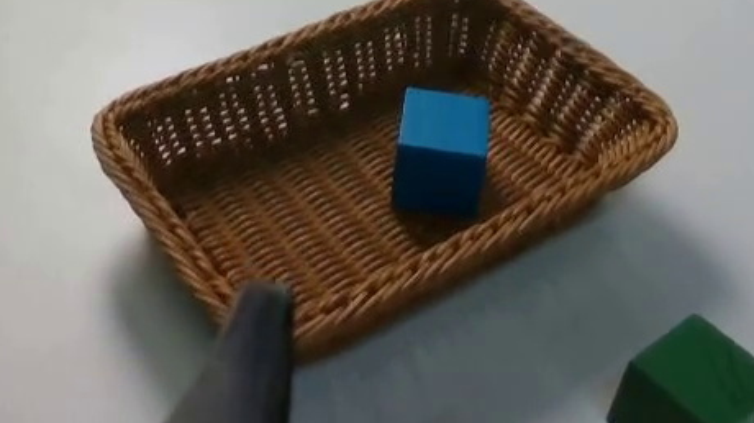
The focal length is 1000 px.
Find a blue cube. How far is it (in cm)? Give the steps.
Position in the image: (440, 148)
Edges: (435, 213), (448, 92)
Size in pixels = √((448 - 435)² + (213 - 92)²) = 122 px
True size ≈ 7.0 cm
Depth = focal length · true size / size in pixels = 1000 · 7.0 / 122 = 57.4 cm
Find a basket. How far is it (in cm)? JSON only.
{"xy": [125, 156], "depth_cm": 53.5}
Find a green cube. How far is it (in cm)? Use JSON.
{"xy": [697, 386], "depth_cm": 45.1}
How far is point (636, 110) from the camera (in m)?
0.583
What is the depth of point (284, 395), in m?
0.088
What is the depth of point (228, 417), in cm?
8.4
